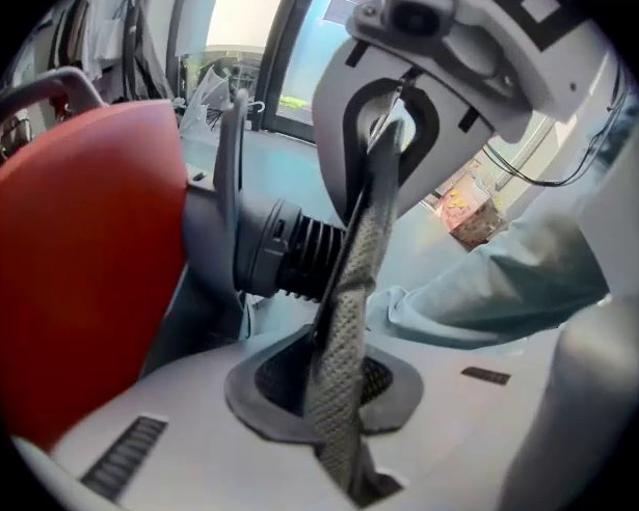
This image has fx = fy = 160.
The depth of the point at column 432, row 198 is 148.6 cm.
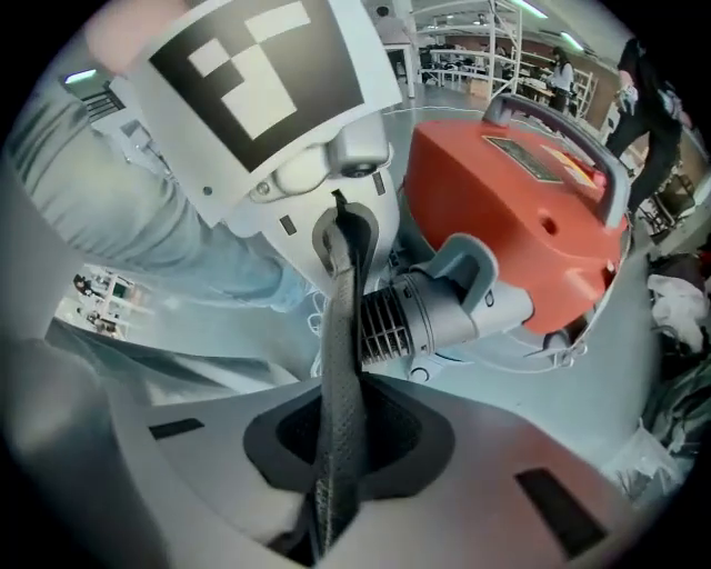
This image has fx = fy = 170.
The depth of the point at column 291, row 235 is 10.2 cm.
